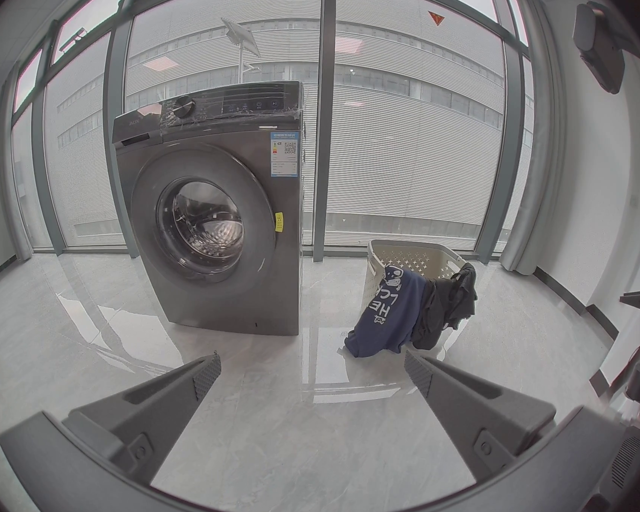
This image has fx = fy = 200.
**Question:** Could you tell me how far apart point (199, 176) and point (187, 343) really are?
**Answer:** 64.7 cm

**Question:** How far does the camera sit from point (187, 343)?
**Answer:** I'd say 65.2 cm.

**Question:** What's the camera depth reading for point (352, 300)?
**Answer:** It's 98.8 cm away.

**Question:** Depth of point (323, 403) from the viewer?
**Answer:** The camera is 52.2 cm from point (323, 403).

